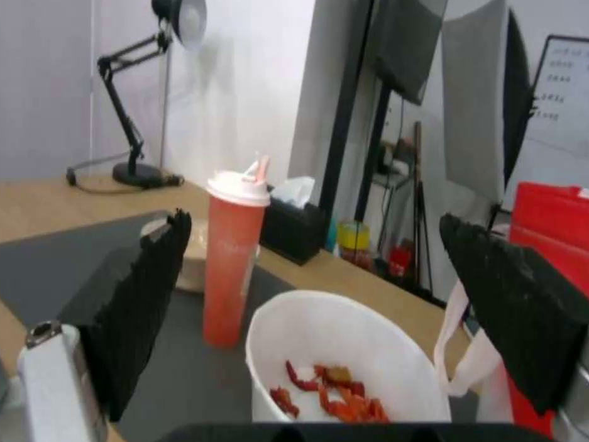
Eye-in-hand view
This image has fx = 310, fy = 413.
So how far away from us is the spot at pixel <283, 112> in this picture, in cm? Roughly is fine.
90 centimeters
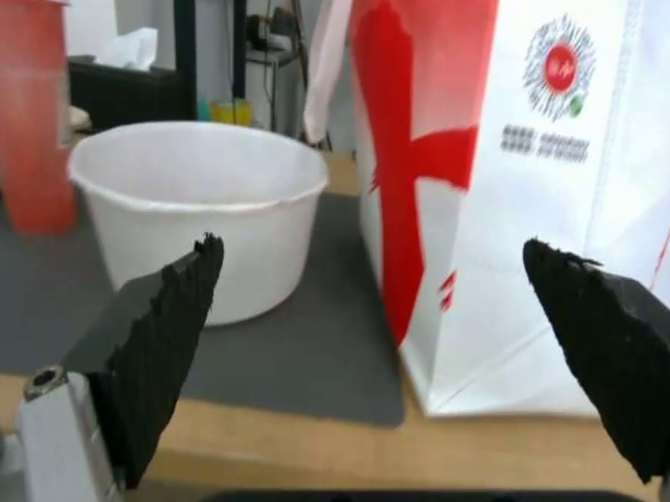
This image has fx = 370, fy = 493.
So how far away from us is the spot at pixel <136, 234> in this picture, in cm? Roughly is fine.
28 centimeters
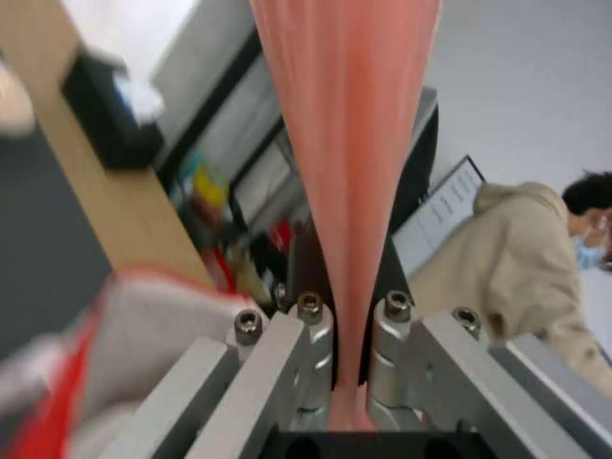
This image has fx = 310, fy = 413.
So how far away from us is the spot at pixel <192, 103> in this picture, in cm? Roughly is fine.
101 centimeters
